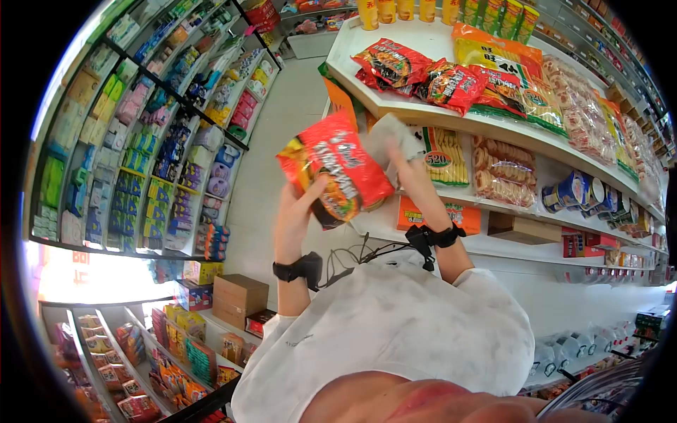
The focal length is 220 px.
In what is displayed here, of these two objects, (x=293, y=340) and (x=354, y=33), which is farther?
(x=354, y=33)

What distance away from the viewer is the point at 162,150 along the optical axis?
1037 mm

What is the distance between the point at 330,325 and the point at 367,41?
0.871m

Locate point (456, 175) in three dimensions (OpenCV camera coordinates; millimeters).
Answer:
(364, -145, 697)

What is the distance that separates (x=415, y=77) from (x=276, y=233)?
1.661 feet

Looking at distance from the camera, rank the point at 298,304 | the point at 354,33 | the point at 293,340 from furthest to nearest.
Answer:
the point at 354,33 → the point at 298,304 → the point at 293,340

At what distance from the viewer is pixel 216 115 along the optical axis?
1492 millimetres

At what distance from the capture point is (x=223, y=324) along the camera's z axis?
1366mm

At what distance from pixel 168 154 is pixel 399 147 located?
1600mm

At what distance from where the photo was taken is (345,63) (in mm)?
579

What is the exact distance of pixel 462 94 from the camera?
0.413m

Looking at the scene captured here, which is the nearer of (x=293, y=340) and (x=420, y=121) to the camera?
(x=293, y=340)

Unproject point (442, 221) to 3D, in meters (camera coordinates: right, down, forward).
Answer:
(0.154, 0.008, 0.356)

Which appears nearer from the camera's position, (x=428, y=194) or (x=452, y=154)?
(x=428, y=194)

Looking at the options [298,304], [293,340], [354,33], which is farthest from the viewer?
[354,33]

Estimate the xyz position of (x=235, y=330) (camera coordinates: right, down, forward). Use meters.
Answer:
(-0.917, 0.888, 1.330)

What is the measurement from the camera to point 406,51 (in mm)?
425

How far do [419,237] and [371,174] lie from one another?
0.479 feet

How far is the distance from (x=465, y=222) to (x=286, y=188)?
793 millimetres

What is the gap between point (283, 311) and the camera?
39.8 cm

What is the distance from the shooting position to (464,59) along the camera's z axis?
0.465 m

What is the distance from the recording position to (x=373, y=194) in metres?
0.384

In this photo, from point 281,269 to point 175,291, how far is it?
1.809 m
